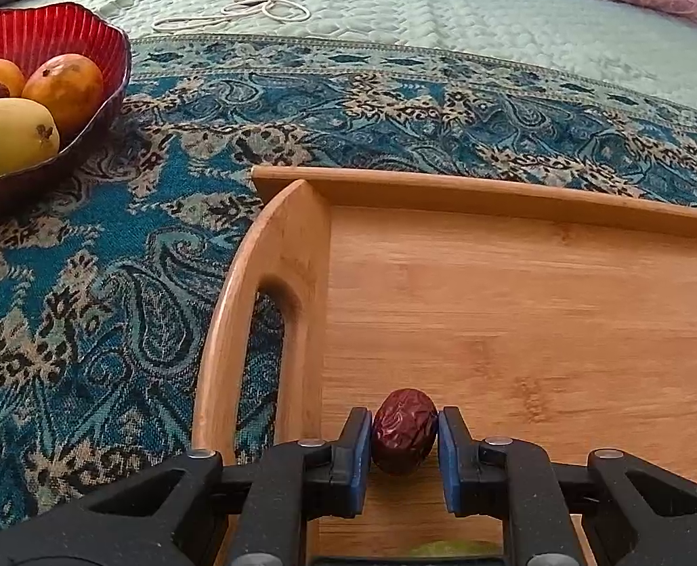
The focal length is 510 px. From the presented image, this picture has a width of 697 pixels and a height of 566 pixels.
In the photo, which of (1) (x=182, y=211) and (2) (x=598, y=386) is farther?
(1) (x=182, y=211)

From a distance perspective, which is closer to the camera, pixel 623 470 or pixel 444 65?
pixel 623 470

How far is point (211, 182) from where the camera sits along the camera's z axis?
0.916ft

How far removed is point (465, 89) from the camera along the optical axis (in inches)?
15.71

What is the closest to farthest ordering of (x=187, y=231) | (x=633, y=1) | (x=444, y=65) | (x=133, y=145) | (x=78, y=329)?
(x=78, y=329)
(x=187, y=231)
(x=133, y=145)
(x=444, y=65)
(x=633, y=1)

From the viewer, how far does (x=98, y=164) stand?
297 millimetres

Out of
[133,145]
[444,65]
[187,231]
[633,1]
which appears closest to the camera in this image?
[187,231]

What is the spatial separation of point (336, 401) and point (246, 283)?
0.054 metres

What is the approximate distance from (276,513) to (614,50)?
2.430 feet

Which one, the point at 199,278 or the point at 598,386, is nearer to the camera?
the point at 598,386

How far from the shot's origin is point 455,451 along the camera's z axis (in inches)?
4.27

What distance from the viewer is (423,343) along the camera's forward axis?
0.666 ft

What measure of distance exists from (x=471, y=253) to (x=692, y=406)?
129mm

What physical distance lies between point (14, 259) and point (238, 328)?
0.546 feet

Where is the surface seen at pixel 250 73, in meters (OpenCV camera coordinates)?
(-0.086, -0.178, 0.401)

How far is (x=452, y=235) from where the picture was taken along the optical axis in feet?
0.816

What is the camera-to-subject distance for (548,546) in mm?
61

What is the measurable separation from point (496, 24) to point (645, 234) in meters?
0.468

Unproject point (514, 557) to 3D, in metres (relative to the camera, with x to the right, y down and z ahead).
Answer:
(0.022, 0.038, 0.060)

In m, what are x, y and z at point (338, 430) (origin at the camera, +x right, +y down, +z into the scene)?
(-0.004, 0.052, 0.174)

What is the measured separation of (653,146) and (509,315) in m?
0.265

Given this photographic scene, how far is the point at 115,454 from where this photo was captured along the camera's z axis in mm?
163

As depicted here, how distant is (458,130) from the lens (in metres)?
0.337
